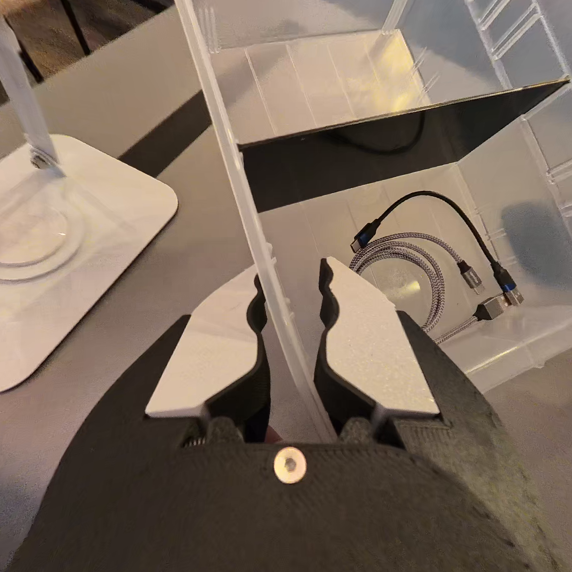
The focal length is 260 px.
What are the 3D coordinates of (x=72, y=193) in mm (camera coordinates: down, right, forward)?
(-90, -209, 259)

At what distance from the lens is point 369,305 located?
0.311ft

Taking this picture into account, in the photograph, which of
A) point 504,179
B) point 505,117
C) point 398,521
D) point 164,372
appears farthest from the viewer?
point 504,179

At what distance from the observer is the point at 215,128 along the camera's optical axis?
0.101 metres

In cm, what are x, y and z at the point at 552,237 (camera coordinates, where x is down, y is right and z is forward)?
(-3.3, 18.1, 17.2)

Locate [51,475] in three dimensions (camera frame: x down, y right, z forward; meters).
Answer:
(0.129, -0.160, 0.180)

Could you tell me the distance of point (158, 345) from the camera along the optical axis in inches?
3.16

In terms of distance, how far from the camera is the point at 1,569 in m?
0.160

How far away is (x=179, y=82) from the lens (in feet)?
1.147

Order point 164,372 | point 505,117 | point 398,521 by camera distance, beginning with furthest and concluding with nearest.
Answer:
point 505,117 → point 164,372 → point 398,521

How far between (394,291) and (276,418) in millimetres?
140

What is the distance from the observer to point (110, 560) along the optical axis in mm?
39

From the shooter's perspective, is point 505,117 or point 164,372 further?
point 505,117

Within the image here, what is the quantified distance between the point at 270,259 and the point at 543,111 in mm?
206

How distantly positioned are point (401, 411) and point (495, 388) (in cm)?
27.7

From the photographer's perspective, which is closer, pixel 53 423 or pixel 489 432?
pixel 489 432

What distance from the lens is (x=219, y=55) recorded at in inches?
7.65

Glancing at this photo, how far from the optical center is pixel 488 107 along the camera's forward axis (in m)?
0.149

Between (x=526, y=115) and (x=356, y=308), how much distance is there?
0.639ft

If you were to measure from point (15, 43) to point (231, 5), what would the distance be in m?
0.131

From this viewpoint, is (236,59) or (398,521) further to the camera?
(236,59)

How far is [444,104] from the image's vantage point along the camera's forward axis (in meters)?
0.135

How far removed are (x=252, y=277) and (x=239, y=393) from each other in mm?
54
